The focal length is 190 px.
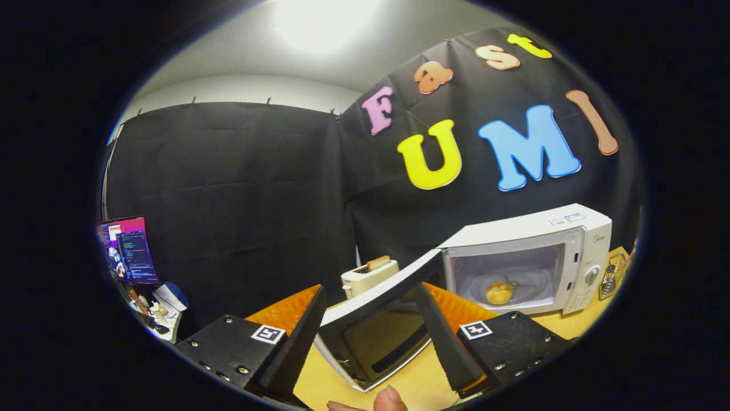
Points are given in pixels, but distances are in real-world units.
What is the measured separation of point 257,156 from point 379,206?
2.340ft

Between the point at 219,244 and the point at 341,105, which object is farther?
the point at 341,105

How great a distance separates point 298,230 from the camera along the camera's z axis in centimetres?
88.0

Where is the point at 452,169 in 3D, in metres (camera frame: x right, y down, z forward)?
(0.321, -0.193, 0.661)

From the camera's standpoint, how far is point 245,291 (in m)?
0.642

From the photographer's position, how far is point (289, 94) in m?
1.375

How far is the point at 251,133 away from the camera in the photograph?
2.537ft

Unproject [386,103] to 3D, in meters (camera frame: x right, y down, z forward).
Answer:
(0.089, -0.694, 0.859)

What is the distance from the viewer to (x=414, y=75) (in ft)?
2.264

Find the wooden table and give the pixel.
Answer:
[576, 325]

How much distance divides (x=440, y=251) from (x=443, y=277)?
0.067 metres

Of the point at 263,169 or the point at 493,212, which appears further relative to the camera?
the point at 263,169

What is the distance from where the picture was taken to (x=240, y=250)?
67.9cm

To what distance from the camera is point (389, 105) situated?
846mm

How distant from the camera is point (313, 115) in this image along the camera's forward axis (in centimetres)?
104.5

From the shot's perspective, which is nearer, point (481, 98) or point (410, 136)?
point (481, 98)

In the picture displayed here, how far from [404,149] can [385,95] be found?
1.394 feet

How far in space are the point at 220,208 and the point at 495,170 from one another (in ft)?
3.709
